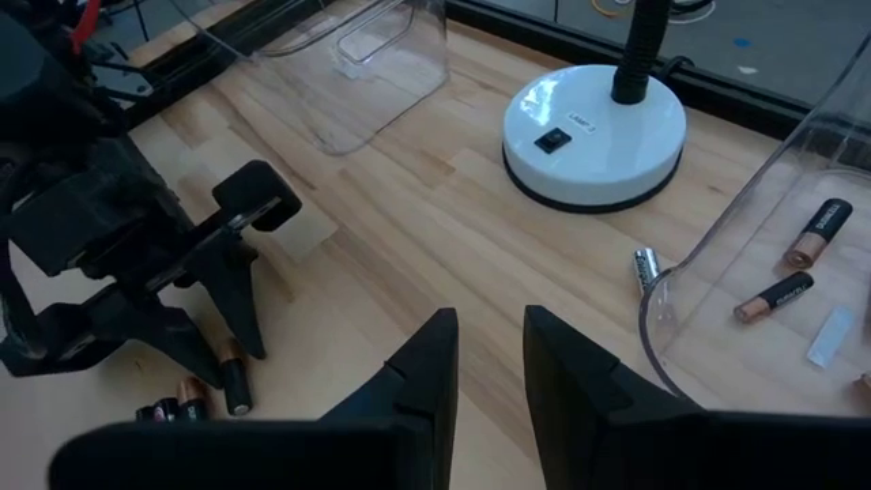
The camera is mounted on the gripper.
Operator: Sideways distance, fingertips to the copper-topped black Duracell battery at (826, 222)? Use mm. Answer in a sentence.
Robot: Taken left-right from the claw, the copper-topped black Duracell battery at (826, 222) is located 206 mm right.
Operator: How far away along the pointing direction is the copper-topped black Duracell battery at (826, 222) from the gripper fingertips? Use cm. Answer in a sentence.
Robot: The approach depth from the fingertips to the copper-topped black Duracell battery at (826, 222) is about 13.9 cm.
